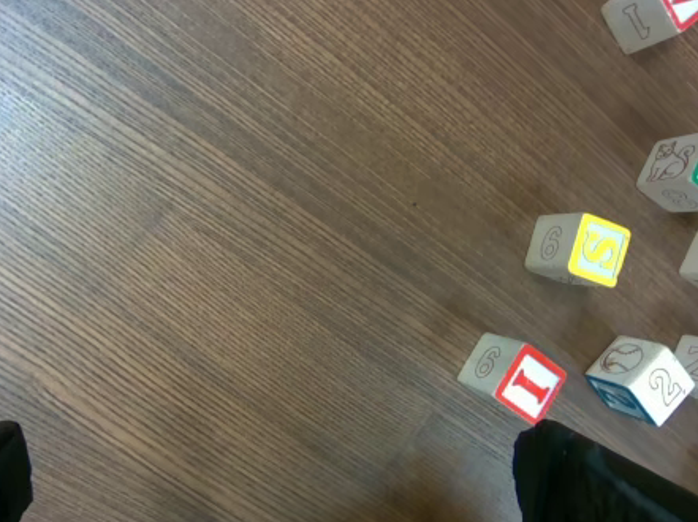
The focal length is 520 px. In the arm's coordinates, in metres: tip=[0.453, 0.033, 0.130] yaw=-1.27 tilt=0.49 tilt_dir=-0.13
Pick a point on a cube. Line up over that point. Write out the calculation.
Cube: pixel (640, 382)
Where the gripper would land: (210, 336)
Error right in the image ≈ 0.209 m
Error up in the image ≈ -0.023 m
Image right, in the arm's axes = (cos(yaw), sin(yaw)) = (cos(-1.27), sin(-1.27)) = (0.296, -0.955)
Image up, in the arm's axes = (-sin(yaw), cos(yaw)) = (0.955, 0.296)
Move = error right × image right + error up × image up = 0.209 × (0.296, -0.955) + (-0.023) × (0.955, 0.296) = (0.040, -0.206) m
New position = tip + move = (0.453, 0.033) + (0.040, -0.206) = (0.493, -0.173) m
Distance to move = √(0.040² + (-0.206)²) = 0.210 m
Lined up to begin with (within 0.02 m)? 0.210 ≥ 0.02, so no
